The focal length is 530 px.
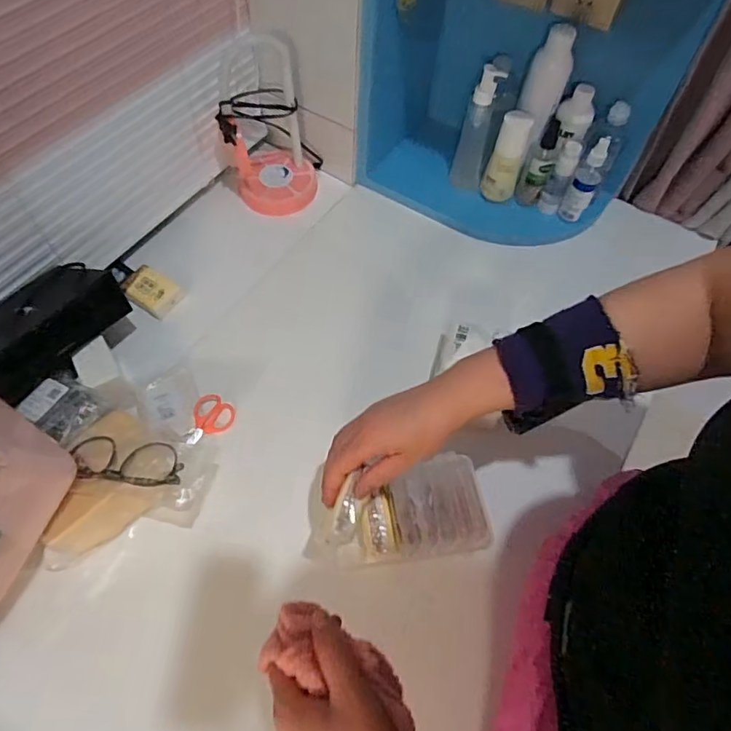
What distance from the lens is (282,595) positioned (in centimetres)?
59.7

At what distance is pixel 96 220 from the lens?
713 millimetres

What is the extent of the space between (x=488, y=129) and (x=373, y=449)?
0.568m

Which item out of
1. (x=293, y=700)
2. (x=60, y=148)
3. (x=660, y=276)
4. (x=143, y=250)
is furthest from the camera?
(x=143, y=250)

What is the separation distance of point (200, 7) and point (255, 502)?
0.644 metres

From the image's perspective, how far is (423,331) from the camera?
0.783 metres

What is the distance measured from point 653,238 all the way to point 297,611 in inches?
32.13

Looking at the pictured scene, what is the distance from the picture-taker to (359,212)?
2.848ft

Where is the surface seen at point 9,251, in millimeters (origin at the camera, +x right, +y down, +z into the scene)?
(-439, -141, 628)

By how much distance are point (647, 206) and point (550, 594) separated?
26.76 inches

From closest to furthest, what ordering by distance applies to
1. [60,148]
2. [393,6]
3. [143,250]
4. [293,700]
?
1. [293,700]
2. [60,148]
3. [393,6]
4. [143,250]

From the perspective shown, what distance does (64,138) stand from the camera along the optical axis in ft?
2.029

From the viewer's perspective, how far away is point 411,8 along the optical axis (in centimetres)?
69.3

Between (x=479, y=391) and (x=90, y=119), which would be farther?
(x=90, y=119)

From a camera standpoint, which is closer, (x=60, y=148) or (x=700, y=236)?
(x=60, y=148)

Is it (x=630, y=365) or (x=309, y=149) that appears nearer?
(x=630, y=365)

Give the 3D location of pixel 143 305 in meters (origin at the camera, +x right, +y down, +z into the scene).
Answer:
(-0.313, -0.086, 0.731)

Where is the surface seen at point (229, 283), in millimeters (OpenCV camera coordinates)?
(-228, -139, 872)

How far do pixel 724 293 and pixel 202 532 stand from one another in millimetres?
547

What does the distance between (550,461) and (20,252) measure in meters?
0.706

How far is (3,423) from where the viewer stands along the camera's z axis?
50.6 centimetres

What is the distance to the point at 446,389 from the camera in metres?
0.455

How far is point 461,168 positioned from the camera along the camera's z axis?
84.6cm
